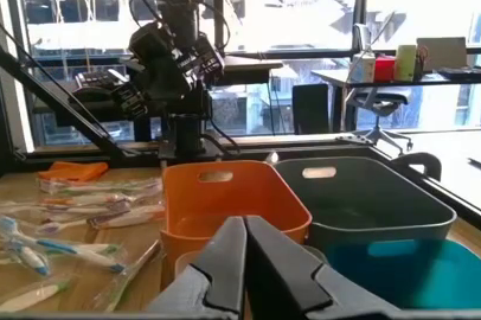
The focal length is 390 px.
<question>whats the distance to the teal bin near (424, 274) from the gripper fingers
(Unit: inches) No need to be exact.</question>
<answer>13 inches from the fingertips.</answer>
